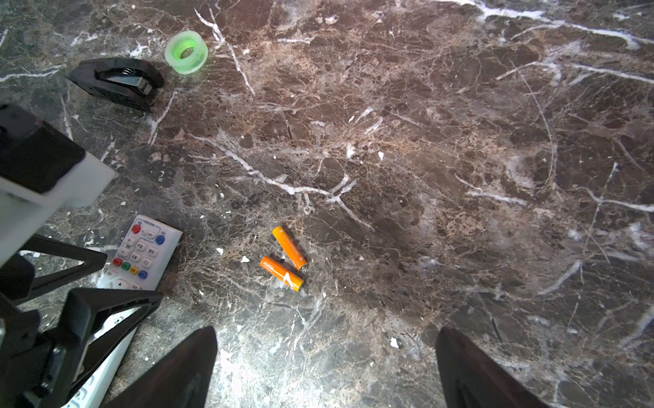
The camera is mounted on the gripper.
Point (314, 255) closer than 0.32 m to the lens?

Yes

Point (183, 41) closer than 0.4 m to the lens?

Yes

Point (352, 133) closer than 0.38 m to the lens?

Yes

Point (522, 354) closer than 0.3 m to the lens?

Yes

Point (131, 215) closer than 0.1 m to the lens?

No

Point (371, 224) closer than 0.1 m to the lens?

No

